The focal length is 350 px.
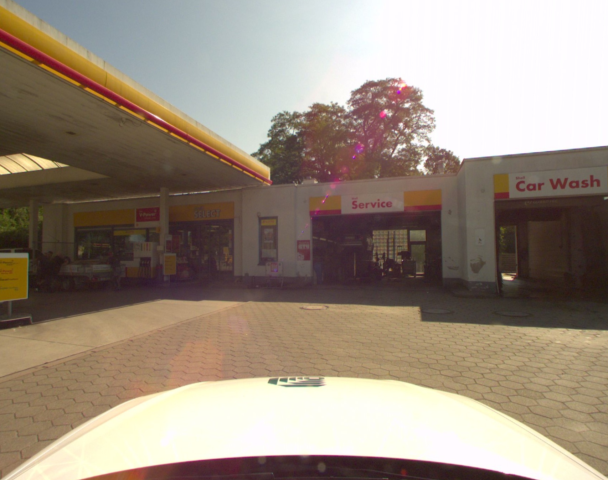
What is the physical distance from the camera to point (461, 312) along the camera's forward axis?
27.6 feet

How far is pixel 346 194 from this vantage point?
15.2m

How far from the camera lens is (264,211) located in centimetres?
1592

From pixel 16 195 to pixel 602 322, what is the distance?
78.0 feet

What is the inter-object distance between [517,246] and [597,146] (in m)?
11.4

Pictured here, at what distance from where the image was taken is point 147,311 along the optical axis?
8.98m

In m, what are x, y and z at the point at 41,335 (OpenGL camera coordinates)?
(-4.95, -1.77, -6.27)

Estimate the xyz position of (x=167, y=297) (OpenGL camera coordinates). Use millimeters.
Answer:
(-4696, -1953, -11572)

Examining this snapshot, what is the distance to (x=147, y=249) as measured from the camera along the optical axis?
53.6 feet

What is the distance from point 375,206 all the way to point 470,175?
154 inches

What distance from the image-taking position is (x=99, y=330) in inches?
261

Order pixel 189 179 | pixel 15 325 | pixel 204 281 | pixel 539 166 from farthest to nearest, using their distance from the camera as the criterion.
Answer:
1. pixel 204 281
2. pixel 189 179
3. pixel 539 166
4. pixel 15 325

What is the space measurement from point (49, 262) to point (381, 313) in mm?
12826

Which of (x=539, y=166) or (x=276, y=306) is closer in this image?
(x=276, y=306)

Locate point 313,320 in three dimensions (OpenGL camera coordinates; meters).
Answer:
(0.18, -1.75, -7.59)

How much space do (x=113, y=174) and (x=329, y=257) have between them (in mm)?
11905

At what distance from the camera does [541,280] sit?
17.7 m

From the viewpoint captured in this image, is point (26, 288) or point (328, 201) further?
point (328, 201)

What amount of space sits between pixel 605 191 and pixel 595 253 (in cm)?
240

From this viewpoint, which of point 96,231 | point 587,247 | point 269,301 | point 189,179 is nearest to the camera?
point 269,301

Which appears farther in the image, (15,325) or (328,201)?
(328,201)

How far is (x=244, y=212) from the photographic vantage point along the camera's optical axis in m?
16.2

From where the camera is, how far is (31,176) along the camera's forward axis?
51.0 ft
